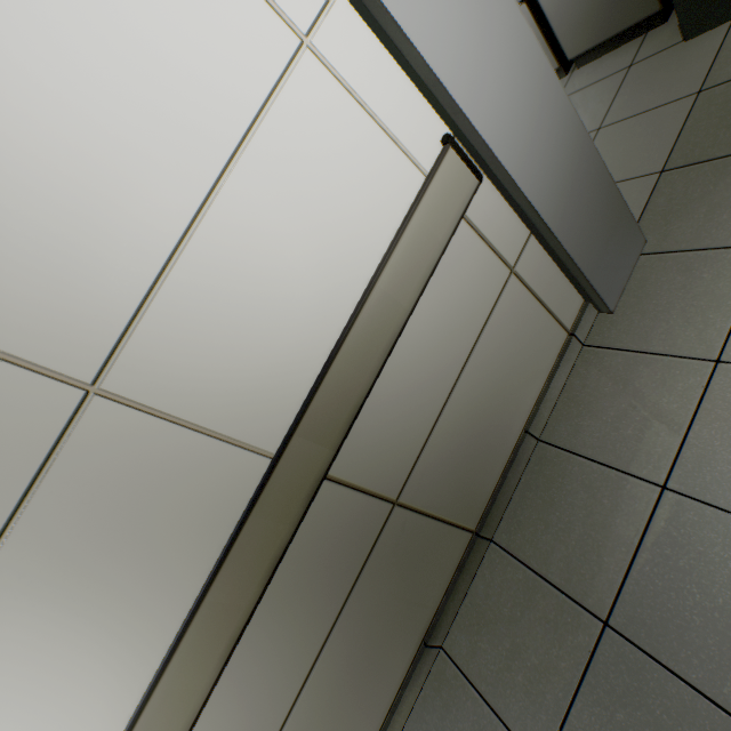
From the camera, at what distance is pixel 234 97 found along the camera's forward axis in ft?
2.87

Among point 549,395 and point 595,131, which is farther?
point 595,131

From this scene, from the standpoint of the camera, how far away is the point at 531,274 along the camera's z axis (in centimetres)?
150

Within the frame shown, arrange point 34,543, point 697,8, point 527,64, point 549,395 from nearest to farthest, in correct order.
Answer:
1. point 34,543
2. point 527,64
3. point 549,395
4. point 697,8

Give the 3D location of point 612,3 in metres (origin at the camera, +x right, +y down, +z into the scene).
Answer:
(1.57, -2.29, 2.31)

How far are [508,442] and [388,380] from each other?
0.73 metres

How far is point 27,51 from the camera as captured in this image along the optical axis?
693 millimetres

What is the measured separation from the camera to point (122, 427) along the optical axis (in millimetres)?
874

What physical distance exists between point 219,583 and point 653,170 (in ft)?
8.62

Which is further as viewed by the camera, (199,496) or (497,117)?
(497,117)

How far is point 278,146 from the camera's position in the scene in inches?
37.0

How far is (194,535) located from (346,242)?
93 cm

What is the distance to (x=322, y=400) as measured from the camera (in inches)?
42.0

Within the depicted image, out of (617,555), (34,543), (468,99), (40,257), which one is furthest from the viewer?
(617,555)

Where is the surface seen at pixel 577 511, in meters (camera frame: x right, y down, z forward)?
(0.83, 0.57, 1.44)

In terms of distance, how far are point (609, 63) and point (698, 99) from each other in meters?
0.99

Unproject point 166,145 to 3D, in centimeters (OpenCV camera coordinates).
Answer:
(-45, -50, 82)

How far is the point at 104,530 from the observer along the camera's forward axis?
0.89 meters

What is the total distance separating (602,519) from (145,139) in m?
1.82

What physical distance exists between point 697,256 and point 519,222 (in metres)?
0.82

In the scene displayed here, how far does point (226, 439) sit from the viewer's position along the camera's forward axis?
1000 mm

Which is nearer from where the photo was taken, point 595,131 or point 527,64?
point 527,64

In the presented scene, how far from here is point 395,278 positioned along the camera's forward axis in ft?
3.67
